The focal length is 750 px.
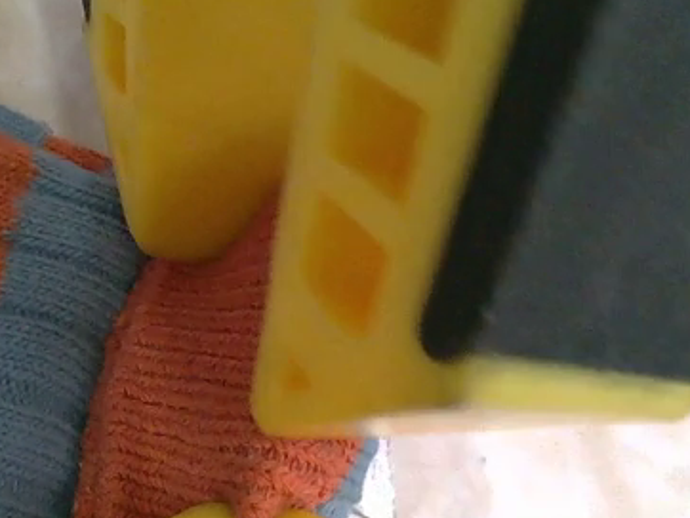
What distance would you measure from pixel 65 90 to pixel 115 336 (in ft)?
0.159

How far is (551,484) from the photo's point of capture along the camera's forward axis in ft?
0.514

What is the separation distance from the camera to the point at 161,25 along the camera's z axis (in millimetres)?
93

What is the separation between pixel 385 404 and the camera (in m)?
0.059

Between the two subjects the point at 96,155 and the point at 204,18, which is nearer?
the point at 204,18

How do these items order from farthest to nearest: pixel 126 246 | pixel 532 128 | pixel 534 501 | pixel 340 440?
pixel 534 501 → pixel 126 246 → pixel 340 440 → pixel 532 128

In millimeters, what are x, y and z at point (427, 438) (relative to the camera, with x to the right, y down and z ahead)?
(15, 34, 144)

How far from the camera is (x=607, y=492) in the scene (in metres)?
0.164

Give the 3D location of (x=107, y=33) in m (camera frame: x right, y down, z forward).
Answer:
(-0.034, -0.033, 0.105)

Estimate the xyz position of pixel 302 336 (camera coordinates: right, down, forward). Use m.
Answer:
(-0.004, 0.007, 0.068)

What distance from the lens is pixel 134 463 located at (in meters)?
0.095

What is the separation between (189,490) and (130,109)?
0.166 ft

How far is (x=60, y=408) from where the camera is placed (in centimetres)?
10.3

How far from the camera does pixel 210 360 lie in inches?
3.86

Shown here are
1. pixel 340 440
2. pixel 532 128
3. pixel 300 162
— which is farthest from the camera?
pixel 340 440

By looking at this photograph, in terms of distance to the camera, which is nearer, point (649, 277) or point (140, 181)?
point (649, 277)

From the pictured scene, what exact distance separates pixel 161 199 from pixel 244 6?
29 millimetres

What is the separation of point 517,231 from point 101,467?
73 millimetres

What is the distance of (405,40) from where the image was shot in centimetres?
5.3

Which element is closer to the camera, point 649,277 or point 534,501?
point 649,277

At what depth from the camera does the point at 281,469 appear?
0.288 feet

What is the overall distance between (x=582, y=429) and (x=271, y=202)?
0.092m
